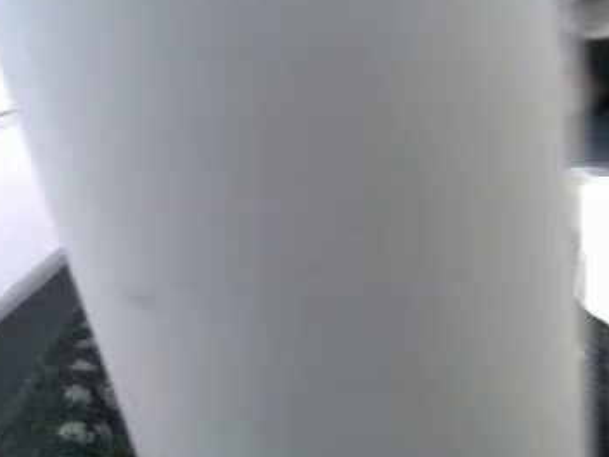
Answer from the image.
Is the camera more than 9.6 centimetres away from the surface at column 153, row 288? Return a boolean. false
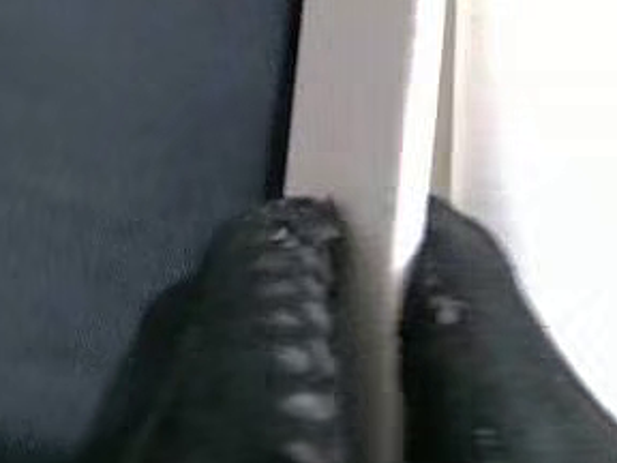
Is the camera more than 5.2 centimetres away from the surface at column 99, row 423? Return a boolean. true
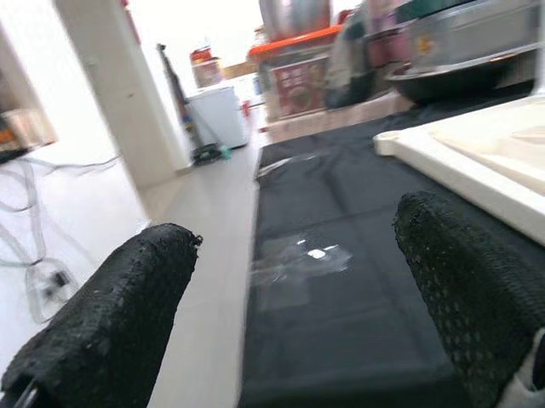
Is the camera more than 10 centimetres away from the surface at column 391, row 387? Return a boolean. true
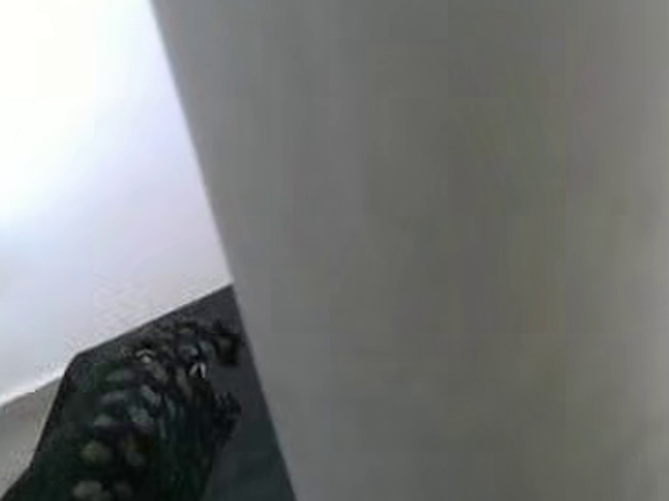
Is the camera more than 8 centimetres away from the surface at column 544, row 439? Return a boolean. false
